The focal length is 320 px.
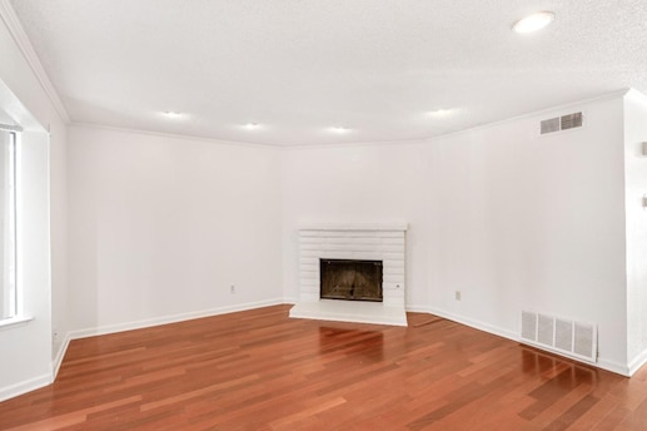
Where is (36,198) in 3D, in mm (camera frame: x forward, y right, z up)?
(2646, -2431, 142)

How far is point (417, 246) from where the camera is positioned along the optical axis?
479cm

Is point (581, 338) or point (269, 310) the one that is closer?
point (581, 338)

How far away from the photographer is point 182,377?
109 inches

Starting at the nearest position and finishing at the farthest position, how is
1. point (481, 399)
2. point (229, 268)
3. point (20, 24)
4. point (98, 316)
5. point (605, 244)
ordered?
point (20, 24)
point (481, 399)
point (605, 244)
point (98, 316)
point (229, 268)

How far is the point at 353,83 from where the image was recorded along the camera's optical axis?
2.67 meters

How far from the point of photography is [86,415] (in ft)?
7.29

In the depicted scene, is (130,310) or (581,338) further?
(130,310)

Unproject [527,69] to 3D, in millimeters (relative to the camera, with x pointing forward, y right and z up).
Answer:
(2467, 1509, 1082)

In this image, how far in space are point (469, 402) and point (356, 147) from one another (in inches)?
139

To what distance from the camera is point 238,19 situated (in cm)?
176

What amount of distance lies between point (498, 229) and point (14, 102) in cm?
458

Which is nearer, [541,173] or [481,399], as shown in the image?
[481,399]

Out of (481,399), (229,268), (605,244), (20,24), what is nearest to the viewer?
(20,24)

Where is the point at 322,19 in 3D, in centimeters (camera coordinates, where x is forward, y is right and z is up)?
(176, -1, 106)

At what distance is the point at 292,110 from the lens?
133 inches

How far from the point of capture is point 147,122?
367 cm

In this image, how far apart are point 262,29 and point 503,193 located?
3274 mm

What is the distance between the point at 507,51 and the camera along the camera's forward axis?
2182 millimetres

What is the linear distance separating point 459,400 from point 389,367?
665 millimetres

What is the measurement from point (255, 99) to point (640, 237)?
3822 millimetres

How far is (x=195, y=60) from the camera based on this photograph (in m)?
2.23

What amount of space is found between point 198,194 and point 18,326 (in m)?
2.38
